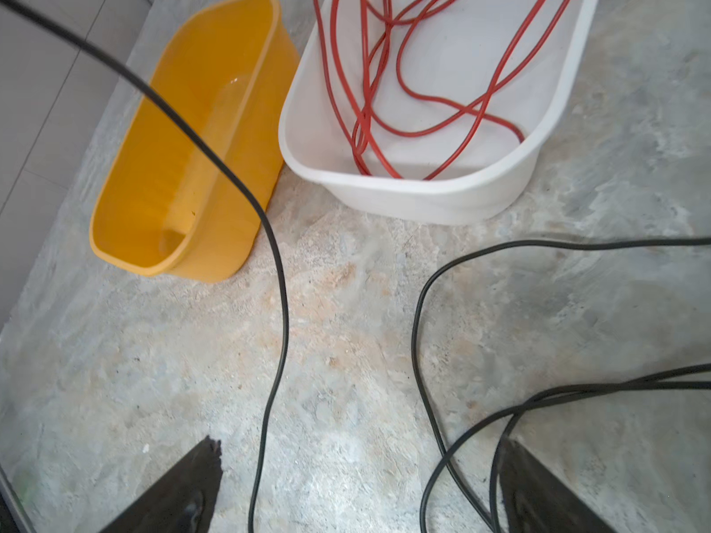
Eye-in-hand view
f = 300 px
1. Within the frame, could more equal-width items be lined up side by side to the right of the yellow tub at (175, 223) than to its left?
Yes.
2. Would rotating the camera to the right push the yellow tub at (175, 223) further from the centre of view?
Yes.
